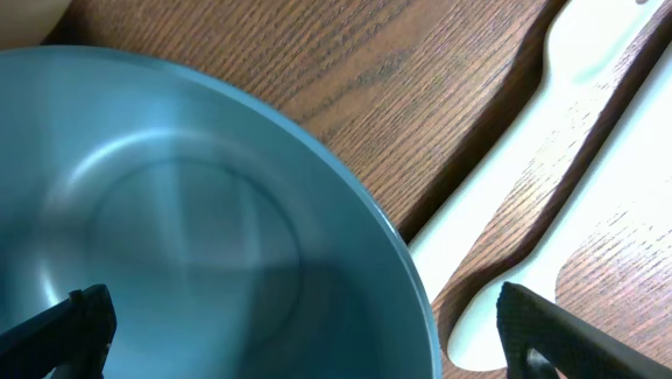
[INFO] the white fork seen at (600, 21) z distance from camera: 0.121m
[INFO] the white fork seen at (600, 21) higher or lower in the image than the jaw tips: higher
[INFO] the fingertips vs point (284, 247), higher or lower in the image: lower
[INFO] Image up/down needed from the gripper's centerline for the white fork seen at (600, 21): up
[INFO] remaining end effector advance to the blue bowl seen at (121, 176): 0.064m
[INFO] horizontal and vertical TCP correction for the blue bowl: left 0.070m, up 0.005m
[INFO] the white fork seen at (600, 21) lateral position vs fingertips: right 0.099m
